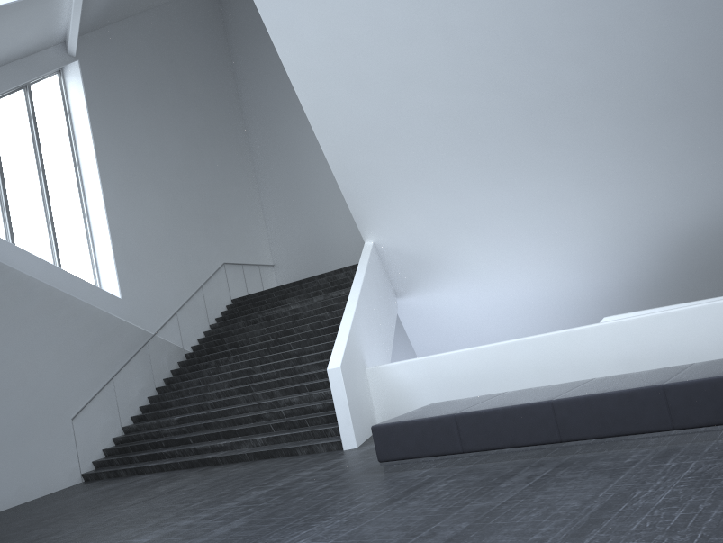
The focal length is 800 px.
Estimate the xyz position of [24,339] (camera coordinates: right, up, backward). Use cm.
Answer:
(-650, -132, -1550)

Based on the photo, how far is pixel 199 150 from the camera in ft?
77.9

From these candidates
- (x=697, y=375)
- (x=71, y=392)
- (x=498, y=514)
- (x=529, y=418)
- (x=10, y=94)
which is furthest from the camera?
(x=10, y=94)

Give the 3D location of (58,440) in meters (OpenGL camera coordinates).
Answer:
(-5.92, -3.31, -15.76)

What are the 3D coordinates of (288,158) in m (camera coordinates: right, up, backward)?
(-2.40, 3.70, -26.19)

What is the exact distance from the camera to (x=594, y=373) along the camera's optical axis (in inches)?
465

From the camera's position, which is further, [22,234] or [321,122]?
[22,234]

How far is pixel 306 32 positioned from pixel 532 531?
9.84 m

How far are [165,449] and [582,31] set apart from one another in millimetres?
10607

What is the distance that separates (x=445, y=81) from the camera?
13090mm

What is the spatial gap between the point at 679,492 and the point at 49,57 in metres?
16.8

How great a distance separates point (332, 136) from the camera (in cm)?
1541

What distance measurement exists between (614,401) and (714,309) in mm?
3831

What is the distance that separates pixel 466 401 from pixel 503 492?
9.33ft

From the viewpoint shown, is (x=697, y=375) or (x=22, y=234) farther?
(x=22, y=234)

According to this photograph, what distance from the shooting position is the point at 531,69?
12.2 meters

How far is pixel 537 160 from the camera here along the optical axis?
45.5ft

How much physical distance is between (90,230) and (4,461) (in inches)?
247

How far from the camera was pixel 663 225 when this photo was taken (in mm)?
14106

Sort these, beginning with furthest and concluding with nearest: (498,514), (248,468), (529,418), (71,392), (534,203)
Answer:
(71,392) > (534,203) > (248,468) > (529,418) > (498,514)

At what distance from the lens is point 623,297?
53.7 ft

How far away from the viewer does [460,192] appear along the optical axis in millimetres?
15422

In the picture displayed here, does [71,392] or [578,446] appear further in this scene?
[71,392]
